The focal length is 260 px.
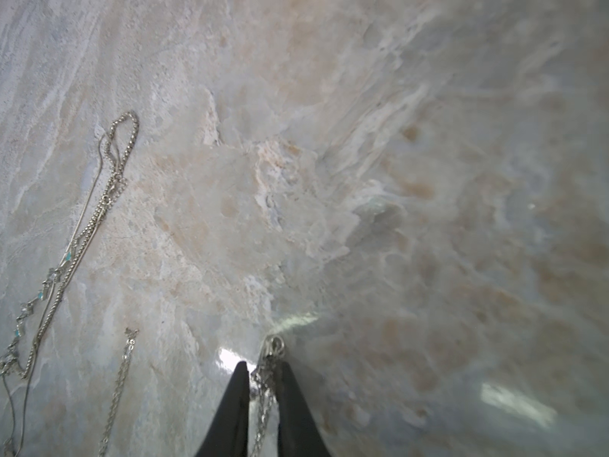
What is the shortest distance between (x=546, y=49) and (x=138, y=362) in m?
0.192

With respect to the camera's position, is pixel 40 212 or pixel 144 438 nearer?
pixel 144 438

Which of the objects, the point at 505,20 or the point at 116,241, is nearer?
the point at 505,20

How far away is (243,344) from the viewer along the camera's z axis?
10.4 cm

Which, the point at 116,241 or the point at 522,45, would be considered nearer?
the point at 522,45

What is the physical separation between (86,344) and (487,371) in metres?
0.187

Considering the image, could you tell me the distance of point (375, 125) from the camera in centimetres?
9.4

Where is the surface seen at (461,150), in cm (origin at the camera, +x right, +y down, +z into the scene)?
(4.7, -2.2, 8.7)

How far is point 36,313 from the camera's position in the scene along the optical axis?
14.5cm

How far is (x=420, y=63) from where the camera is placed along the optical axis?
0.091 m

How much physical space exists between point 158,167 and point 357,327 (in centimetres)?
11.4

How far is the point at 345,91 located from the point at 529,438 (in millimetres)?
112

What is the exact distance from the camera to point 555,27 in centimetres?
8.3

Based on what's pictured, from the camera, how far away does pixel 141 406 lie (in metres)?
0.118

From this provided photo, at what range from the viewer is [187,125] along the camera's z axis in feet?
0.382

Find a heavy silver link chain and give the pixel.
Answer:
(123, 158)

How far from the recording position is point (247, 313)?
104 mm

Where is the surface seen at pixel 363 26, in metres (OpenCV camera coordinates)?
(0.020, -0.068, 0.096)
